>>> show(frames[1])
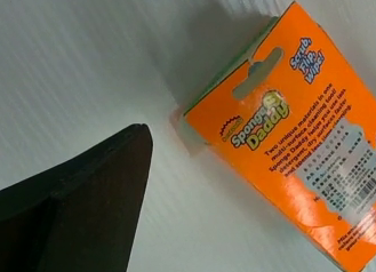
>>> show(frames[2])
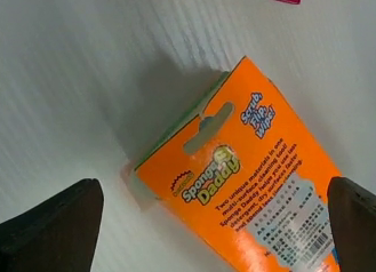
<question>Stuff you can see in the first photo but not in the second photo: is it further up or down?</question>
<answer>Down.</answer>
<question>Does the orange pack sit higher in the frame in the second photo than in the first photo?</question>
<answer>No.</answer>
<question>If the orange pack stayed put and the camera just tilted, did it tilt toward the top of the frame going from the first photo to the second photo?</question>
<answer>Yes.</answer>
